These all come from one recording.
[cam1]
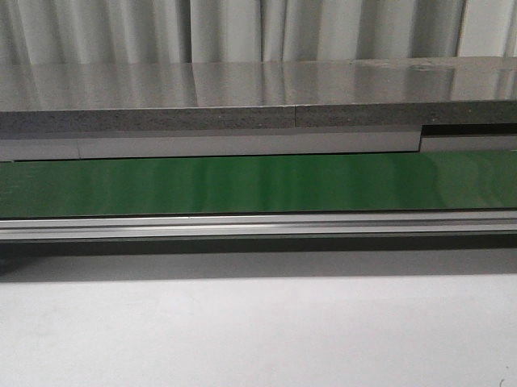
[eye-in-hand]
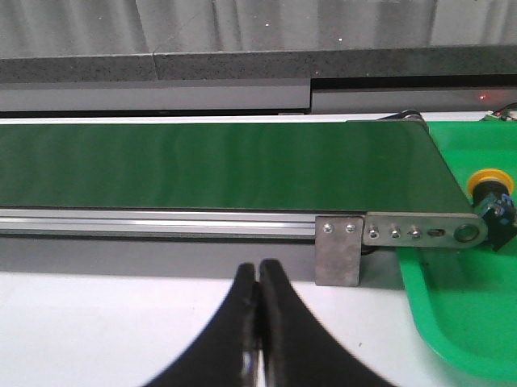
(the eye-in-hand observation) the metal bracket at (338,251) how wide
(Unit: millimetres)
Approximately 34 mm

